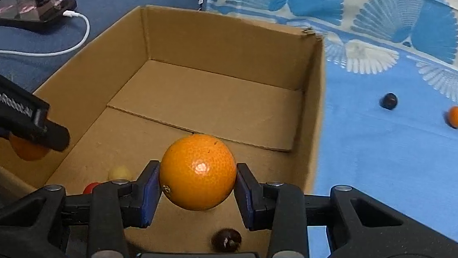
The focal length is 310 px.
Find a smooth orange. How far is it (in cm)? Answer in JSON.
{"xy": [197, 172], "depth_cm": 12.2}
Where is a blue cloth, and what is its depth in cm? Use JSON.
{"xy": [407, 170], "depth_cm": 35.3}
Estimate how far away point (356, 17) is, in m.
0.600
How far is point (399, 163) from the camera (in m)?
0.367
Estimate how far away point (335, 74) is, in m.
0.532
